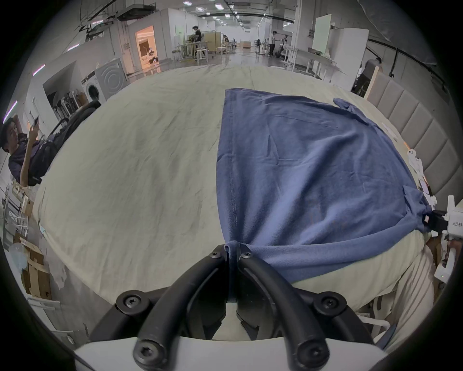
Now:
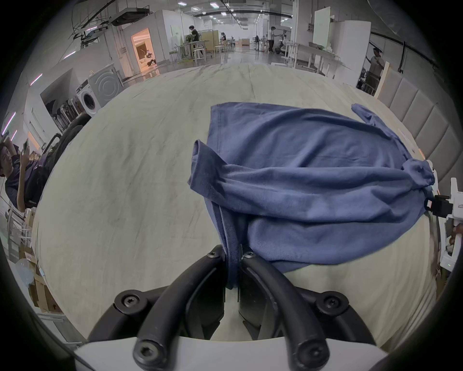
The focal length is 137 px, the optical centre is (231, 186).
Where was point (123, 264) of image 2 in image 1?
[156, 175]
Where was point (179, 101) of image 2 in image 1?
[196, 88]
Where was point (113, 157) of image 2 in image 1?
[145, 119]
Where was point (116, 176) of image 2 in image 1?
[150, 128]
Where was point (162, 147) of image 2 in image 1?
[189, 112]
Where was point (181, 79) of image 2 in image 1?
[193, 73]
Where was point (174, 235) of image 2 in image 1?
[204, 152]
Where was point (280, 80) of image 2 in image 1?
[275, 79]
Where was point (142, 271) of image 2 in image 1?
[175, 176]
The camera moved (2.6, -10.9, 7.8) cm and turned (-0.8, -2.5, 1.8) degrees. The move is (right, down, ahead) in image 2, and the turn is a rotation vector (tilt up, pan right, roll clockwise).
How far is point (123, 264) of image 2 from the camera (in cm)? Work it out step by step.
Same point in image 1: (156, 175)
Lens distortion: too large to triangulate
Depth ≈ 11.4 cm
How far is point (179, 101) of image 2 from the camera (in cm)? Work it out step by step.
Same point in image 1: (196, 88)
Lens distortion: too large to triangulate
Depth ≈ 30.2 cm
